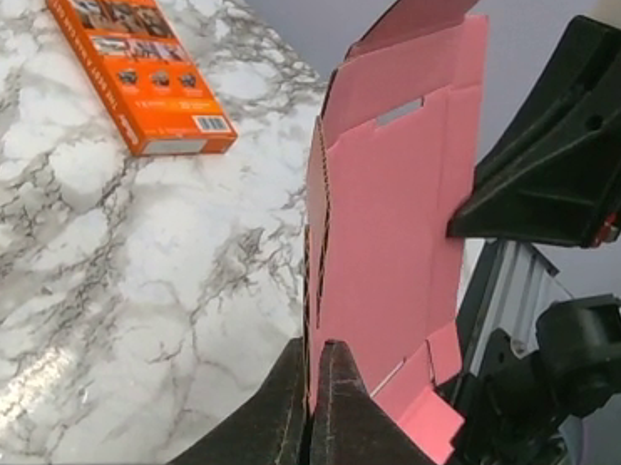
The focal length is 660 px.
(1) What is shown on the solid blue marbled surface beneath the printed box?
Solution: The marbled surface is not blue but white with grey veining, and a printed box with pictures and a barcode rests on it.
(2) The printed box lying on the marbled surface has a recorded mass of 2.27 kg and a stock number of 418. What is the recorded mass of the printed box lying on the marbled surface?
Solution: The recorded mass of the printed box is 2.27 kg.
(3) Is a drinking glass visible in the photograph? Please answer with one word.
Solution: No
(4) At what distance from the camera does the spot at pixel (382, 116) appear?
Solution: About 0.223m from the camera.
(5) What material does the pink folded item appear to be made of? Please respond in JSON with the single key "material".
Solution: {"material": "cardboard"}
